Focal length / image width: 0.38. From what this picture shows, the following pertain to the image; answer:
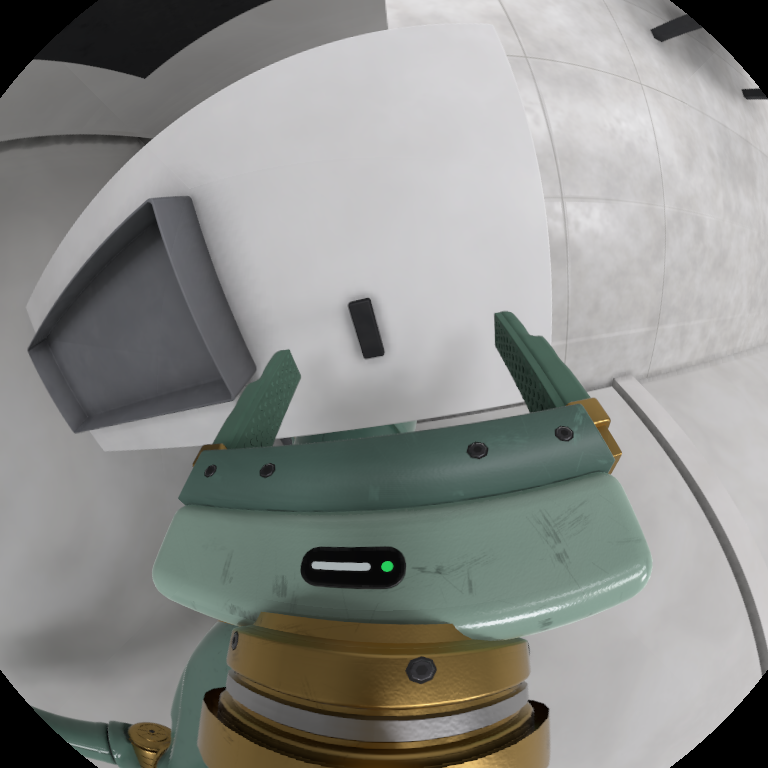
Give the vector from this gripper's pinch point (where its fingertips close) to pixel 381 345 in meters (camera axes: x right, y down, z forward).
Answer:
(-0.006, -0.011, 0.081)

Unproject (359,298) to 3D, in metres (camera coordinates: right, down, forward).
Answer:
(-0.019, -0.067, 0.219)

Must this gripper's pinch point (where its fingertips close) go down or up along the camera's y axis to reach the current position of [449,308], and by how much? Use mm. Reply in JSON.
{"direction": "up", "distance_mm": 39}

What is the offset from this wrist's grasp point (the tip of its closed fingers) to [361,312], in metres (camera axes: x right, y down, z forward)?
(-0.021, -0.035, 0.065)

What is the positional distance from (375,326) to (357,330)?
0.01 m

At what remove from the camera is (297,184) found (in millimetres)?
170

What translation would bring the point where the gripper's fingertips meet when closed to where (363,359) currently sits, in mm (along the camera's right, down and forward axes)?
(-21, -1, 97)

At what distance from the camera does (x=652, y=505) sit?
0.59 metres

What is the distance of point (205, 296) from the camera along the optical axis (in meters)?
0.19

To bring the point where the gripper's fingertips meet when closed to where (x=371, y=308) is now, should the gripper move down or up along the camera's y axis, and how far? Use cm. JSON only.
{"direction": "up", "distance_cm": 3.7}

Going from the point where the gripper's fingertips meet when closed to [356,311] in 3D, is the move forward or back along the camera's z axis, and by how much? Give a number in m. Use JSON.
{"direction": "forward", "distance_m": 0.065}

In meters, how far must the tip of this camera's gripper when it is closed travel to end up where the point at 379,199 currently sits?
0.11

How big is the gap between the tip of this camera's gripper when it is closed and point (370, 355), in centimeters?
8.7

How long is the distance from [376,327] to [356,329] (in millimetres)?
16

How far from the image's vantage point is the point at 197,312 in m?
0.18

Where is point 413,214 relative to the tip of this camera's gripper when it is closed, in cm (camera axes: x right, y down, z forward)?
(1.7, -10.1, 3.0)

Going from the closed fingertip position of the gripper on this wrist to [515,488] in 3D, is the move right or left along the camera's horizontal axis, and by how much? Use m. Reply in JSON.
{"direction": "right", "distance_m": 0.022}

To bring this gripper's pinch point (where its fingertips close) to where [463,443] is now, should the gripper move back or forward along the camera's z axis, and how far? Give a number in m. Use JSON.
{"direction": "back", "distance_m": 0.090}

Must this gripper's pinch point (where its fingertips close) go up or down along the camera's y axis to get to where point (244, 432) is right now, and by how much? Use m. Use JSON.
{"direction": "down", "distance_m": 0.040}

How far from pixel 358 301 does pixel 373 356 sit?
48mm
